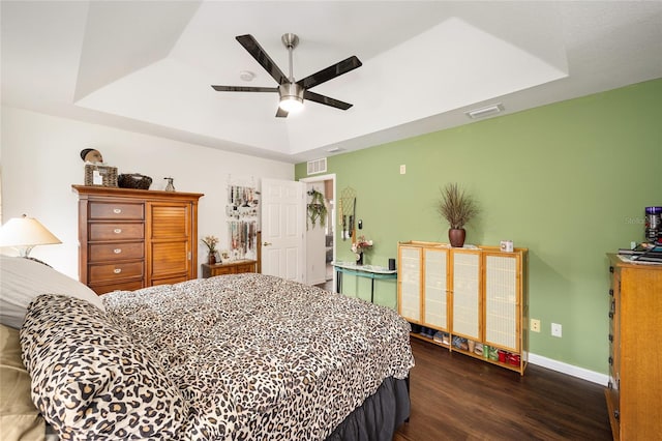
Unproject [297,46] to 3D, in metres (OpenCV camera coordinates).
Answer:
(-0.31, -1.58, 2.46)

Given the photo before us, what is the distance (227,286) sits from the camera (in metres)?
2.40

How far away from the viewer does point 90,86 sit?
2590 millimetres

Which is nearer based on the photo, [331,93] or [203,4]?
[203,4]

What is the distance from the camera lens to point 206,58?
2734 mm

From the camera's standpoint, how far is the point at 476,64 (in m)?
2.43

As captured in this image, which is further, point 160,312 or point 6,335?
point 160,312

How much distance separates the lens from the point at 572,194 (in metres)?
2.54

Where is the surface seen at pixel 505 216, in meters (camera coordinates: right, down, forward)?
(1.88, -0.04, 2.93)

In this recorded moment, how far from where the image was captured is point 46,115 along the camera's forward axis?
2977 mm

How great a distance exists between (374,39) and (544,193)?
221cm

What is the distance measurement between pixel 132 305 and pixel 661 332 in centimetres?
325

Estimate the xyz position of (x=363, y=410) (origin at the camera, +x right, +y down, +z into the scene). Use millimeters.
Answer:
(185, 1075, 1533)

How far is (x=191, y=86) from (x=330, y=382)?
10.9 ft

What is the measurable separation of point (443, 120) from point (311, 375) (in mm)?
2948

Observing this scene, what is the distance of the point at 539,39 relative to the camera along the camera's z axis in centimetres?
198

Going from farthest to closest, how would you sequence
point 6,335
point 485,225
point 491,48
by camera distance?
point 485,225, point 491,48, point 6,335

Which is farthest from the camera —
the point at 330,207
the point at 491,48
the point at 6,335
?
the point at 330,207

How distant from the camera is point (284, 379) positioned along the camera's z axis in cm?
115

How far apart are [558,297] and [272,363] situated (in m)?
2.81

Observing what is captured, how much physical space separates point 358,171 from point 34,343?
156 inches

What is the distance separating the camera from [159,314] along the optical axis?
1.73 m

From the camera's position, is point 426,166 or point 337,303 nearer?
point 337,303
